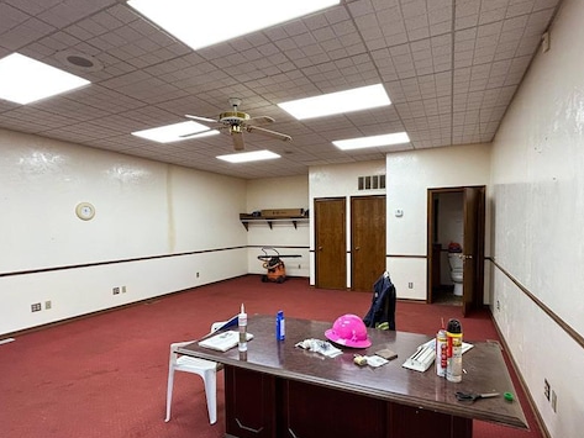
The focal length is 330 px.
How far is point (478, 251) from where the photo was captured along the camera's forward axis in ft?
17.1

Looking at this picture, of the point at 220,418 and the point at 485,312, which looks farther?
the point at 485,312

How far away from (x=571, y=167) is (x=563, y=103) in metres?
0.42

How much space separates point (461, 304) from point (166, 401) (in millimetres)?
4914

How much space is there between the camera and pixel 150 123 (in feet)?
14.0

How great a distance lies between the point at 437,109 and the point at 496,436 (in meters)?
3.19

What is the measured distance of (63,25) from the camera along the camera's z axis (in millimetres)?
2277

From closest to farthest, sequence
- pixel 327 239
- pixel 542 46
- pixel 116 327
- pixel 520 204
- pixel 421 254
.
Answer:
pixel 542 46, pixel 520 204, pixel 116 327, pixel 421 254, pixel 327 239

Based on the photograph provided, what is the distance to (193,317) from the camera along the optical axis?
202 inches

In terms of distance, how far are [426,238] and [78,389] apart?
5260 mm

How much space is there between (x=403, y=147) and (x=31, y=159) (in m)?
5.56

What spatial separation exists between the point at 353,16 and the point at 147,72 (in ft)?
5.78

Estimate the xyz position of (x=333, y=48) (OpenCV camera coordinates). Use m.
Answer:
(0.32, -1.24, 2.51)

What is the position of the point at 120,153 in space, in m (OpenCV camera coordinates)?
(-2.96, -1.10, 5.94)

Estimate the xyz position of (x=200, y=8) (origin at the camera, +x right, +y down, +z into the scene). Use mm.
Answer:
(-547, -1270, 2128)

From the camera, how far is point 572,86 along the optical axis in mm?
1743

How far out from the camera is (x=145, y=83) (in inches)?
122

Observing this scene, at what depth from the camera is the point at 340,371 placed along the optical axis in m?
1.57

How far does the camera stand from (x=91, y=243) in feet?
17.9

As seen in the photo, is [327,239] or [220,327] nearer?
[220,327]

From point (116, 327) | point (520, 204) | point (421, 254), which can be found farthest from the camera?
point (421, 254)

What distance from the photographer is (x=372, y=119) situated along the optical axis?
13.4 ft
